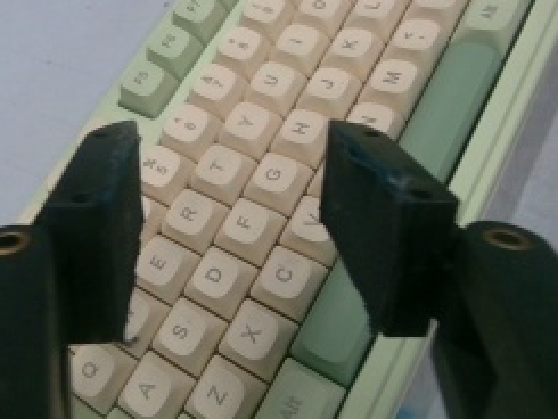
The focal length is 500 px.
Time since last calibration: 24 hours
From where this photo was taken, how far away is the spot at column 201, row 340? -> 14.1 centimetres from the camera.
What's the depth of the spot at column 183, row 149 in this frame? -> Roughly 17.0 centimetres.
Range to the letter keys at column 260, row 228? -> That's 15.3 centimetres.
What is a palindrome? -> A palindrome is a word or phrase that reads the same forwards and backwards, such as "level".
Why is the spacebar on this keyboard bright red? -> It isn't red; it's green.
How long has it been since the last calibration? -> 24 hours
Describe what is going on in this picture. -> A black two-fingered gripper is held above a keyboard that lies at an angle on a pale surface. The keyboard has a light green case, with cream letter keys and some green keys. The view is close up, so only part of the keyboard can be seen.
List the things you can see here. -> A keyboard with cream and green keys, a pale surface, and the black fingers of a gripper.
